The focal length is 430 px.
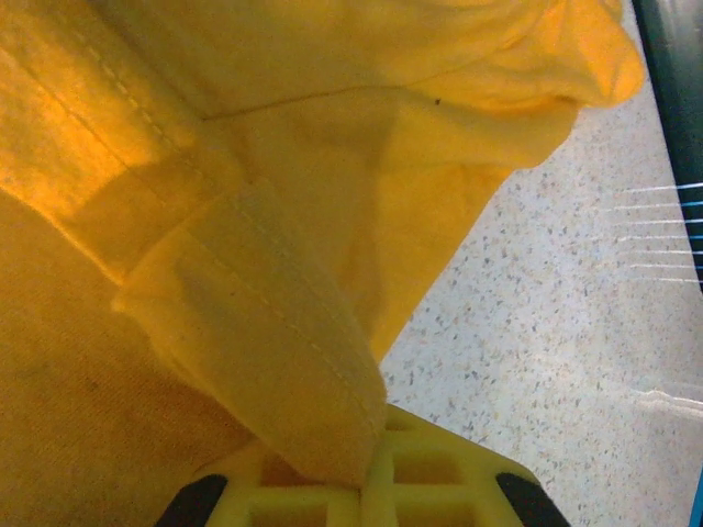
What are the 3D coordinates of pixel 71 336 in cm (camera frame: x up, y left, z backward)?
(-1.3, 5.4, -8.1)

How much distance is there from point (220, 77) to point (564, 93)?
14.8 centimetres

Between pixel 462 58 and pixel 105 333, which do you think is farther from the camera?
pixel 462 58

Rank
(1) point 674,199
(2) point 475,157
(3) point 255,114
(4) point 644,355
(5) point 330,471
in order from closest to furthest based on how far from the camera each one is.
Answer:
(5) point 330,471
(3) point 255,114
(2) point 475,157
(4) point 644,355
(1) point 674,199

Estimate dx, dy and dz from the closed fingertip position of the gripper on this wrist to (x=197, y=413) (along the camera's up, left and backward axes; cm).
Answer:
(0.3, 3.6, -0.1)

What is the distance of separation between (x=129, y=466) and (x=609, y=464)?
27.4cm

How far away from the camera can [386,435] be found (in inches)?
2.92

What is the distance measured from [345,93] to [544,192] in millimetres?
126

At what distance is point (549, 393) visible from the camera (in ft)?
0.69

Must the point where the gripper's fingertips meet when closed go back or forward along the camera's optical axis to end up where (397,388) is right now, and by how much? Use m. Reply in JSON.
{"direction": "forward", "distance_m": 0.050}

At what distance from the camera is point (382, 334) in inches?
5.14

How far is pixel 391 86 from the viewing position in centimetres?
12.6

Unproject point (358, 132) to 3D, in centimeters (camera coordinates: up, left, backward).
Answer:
(3.8, -0.2, -12.0)

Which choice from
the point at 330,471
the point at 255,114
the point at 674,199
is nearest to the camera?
the point at 330,471

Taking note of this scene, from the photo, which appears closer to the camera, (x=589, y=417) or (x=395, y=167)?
(x=395, y=167)

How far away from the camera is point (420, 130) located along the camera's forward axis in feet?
0.43

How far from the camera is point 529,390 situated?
0.646 ft

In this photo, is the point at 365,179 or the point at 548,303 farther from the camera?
the point at 548,303

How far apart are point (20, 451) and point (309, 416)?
0.176 feet

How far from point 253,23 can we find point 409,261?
7.8 centimetres

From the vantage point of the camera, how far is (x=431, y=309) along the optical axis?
0.15 metres

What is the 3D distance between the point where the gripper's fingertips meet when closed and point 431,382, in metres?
0.07

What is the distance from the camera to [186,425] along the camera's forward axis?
0.305ft

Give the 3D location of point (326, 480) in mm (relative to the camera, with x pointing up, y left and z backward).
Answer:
(-34, 4, -69)

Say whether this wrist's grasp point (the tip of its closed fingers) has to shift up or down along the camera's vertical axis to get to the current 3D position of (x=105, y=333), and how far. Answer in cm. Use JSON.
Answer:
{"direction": "up", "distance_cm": 2.2}

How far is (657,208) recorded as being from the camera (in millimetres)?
299

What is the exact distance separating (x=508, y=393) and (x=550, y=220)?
3.32 inches
